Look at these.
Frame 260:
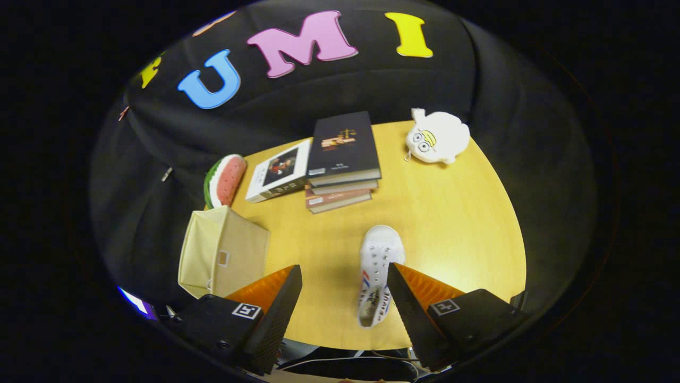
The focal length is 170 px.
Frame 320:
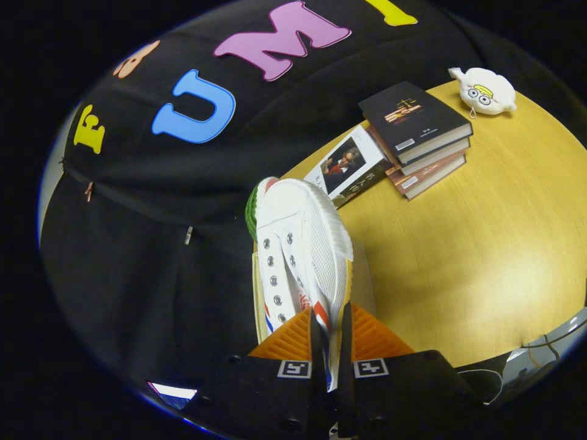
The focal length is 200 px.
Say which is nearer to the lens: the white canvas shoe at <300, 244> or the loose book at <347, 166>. the white canvas shoe
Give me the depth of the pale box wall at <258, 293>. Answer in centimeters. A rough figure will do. 41 cm or so.
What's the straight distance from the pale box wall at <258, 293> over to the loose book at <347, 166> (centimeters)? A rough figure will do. It comes to 40 cm.
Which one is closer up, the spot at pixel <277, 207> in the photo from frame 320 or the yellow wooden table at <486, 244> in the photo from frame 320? The spot at pixel <277, 207> in the photo from frame 320 is nearer the lens.
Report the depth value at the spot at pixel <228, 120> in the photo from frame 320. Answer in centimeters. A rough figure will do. About 68 cm from the camera.
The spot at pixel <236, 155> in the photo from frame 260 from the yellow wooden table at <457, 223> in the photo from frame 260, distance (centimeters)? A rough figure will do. Roughly 84 cm.
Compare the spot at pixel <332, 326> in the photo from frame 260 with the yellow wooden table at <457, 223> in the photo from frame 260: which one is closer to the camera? Looks like the spot at pixel <332, 326> in the photo from frame 260.
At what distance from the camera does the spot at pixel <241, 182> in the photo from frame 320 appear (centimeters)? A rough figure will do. It's 93 cm away.
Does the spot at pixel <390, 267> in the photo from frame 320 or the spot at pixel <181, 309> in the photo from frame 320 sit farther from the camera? The spot at pixel <181, 309> in the photo from frame 320, by depth.
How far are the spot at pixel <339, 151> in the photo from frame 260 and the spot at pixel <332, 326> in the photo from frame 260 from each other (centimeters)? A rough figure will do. I'd say 46 cm.
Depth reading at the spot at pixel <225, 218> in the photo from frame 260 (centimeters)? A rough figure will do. Estimated at 31 cm.
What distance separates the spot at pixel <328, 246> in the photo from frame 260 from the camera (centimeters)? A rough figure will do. About 40 cm from the camera.
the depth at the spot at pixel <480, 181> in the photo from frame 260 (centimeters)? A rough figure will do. Roughly 38 cm from the viewpoint.
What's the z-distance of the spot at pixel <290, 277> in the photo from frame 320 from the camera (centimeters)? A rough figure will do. 15 cm from the camera.
